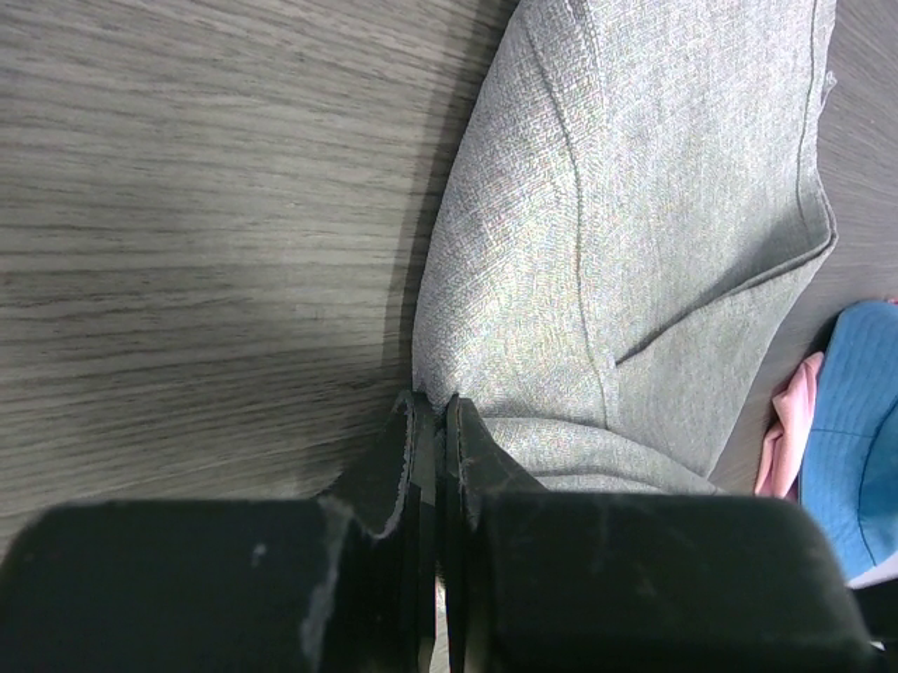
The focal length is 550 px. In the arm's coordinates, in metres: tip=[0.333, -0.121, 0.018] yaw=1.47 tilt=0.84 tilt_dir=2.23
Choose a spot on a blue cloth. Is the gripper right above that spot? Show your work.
Blue cloth: at (849, 470)
Spot straight below the gripper: (420, 397)
Gap right in the picture ≈ 0.335 m
Gap up in the picture ≈ -0.142 m
Picture right, in the arm's axes = (cos(yaw), sin(yaw)) = (cos(1.47), sin(1.47)) = (0.101, 0.995)
Picture up, in the arm's axes = (-sin(yaw), cos(yaw)) = (-0.995, 0.101)
Move = gap right · picture right + gap up · picture up = 0.335 · (0.101, 0.995) + (-0.142) · (-0.995, 0.101) = (0.175, 0.319) m
Goal = tip + move = (0.333, -0.121) + (0.175, 0.319) = (0.508, 0.198) m
Distance to move = √(0.175² + 0.319²) = 0.364 m
Lined up (within 0.02 m)? 0.364 ≥ 0.02, so no
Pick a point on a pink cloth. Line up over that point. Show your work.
Pink cloth: at (793, 405)
Spot straight below the gripper: (420, 397)
Gap right in the picture ≈ 0.293 m
Gap up in the picture ≈ -0.091 m
Picture right, in the arm's axes = (cos(yaw), sin(yaw)) = (cos(1.47), sin(1.47)) = (0.101, 0.995)
Picture up, in the arm's axes = (-sin(yaw), cos(yaw)) = (-0.995, 0.101)
Move = gap right · picture right + gap up · picture up = 0.293 · (0.101, 0.995) + (-0.091) · (-0.995, 0.101) = (0.120, 0.282) m
Goal = tip + move = (0.333, -0.121) + (0.120, 0.282) = (0.453, 0.161) m
Distance to move = √(0.120² + 0.282²) = 0.306 m
Lined up to begin with (within 0.02 m)? 0.306 ≥ 0.02, so no
